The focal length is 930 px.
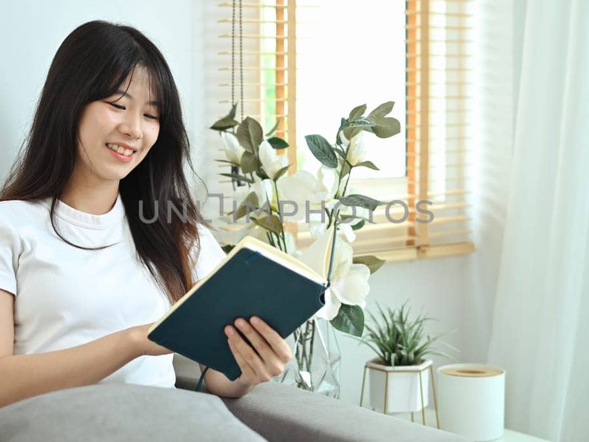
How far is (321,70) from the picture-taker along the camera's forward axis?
245 centimetres

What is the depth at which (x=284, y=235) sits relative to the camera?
2.01 m

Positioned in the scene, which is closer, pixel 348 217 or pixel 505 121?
pixel 348 217

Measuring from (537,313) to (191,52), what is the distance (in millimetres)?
1116

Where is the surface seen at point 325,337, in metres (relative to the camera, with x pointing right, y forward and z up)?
(0.08, 2.38, -0.30)

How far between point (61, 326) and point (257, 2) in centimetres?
107

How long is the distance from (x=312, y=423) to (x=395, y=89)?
1331 millimetres

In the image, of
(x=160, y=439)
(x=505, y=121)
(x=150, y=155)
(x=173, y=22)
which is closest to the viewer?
(x=160, y=439)

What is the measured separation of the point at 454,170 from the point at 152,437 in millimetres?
1807

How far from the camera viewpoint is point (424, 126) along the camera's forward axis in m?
2.62

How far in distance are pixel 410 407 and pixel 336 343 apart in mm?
219

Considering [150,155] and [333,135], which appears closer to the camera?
[150,155]

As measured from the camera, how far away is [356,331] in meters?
1.94

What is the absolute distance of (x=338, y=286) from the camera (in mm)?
1889

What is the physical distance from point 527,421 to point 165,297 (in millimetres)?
1203

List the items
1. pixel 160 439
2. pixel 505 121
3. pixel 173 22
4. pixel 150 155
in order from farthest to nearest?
1. pixel 505 121
2. pixel 173 22
3. pixel 150 155
4. pixel 160 439

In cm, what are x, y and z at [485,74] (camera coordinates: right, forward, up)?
(56, 274, 43)

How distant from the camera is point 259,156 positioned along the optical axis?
6.42 feet

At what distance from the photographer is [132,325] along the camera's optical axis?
1.65m

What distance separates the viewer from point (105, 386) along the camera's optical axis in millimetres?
1223

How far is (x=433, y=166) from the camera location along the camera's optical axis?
2681 millimetres

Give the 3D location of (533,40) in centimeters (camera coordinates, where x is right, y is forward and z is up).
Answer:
(63, 246, 48)

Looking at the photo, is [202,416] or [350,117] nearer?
[202,416]
